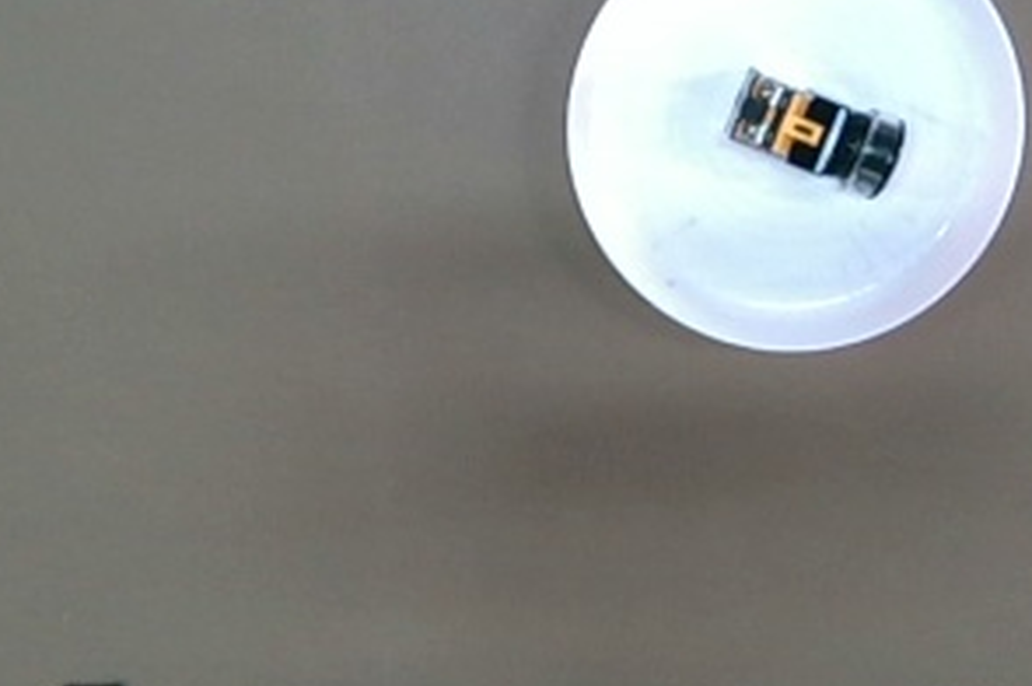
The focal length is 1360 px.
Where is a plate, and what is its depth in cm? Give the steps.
Pixel: (827, 1)
Opposite edges: (568, 124), (1023, 124)
Size in pixels = 1023 - 568 = 455 px
Real size ≈ 18.6 cm
Depth = focal length × real size / size in pixels = 1360 × 18.6 / 455 = 55.6 cm
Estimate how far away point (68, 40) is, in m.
0.568
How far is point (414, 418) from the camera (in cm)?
59.8
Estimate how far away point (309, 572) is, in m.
0.613
